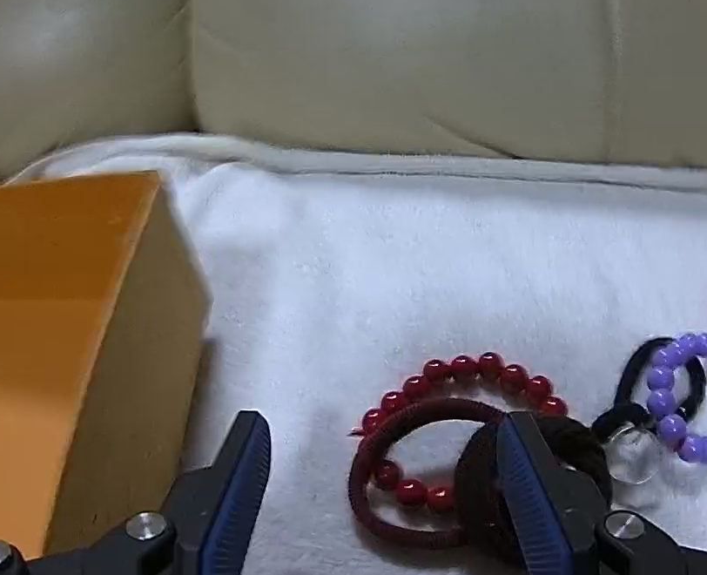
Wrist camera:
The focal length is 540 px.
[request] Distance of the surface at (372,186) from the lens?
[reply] 10.5in.
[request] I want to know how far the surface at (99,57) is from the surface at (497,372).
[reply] 11.7in.
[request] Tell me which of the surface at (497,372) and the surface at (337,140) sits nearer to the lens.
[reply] The surface at (497,372).
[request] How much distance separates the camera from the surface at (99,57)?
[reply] 11.5in.
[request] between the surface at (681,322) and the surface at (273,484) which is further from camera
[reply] The surface at (681,322).
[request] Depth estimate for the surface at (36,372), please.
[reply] 6.9in.
